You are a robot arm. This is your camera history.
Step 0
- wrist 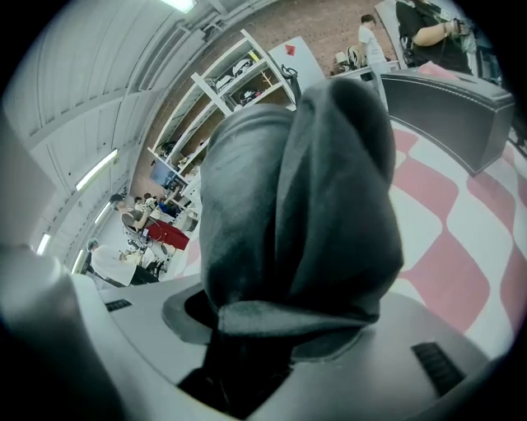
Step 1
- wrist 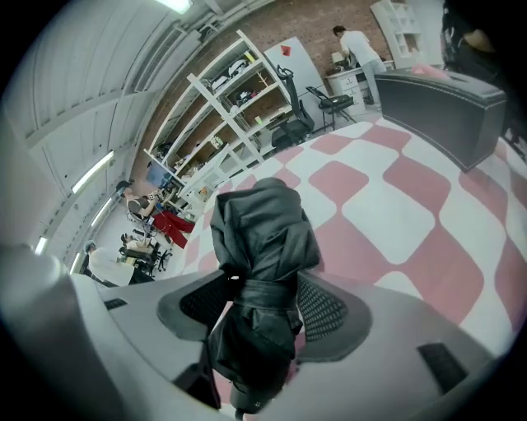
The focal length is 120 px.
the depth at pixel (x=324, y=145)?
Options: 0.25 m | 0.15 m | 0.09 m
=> 0.25 m
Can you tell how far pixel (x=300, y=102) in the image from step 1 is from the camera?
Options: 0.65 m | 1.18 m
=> 1.18 m
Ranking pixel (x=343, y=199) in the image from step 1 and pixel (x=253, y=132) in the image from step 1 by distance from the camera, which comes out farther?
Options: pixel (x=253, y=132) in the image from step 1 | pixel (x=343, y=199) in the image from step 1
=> pixel (x=253, y=132) in the image from step 1
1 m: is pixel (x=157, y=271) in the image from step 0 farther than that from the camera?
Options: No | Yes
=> Yes
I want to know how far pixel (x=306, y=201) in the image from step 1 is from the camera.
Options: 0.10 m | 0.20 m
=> 0.20 m
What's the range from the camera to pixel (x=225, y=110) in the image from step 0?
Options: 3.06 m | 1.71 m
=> 1.71 m
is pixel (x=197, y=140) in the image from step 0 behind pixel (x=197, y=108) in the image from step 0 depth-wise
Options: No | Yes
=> Yes
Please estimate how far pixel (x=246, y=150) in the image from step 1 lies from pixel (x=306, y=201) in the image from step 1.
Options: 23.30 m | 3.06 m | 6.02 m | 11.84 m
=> 3.06 m
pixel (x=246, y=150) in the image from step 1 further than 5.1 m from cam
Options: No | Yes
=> No
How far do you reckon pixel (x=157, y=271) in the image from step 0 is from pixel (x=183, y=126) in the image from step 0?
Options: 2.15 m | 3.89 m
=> 3.89 m
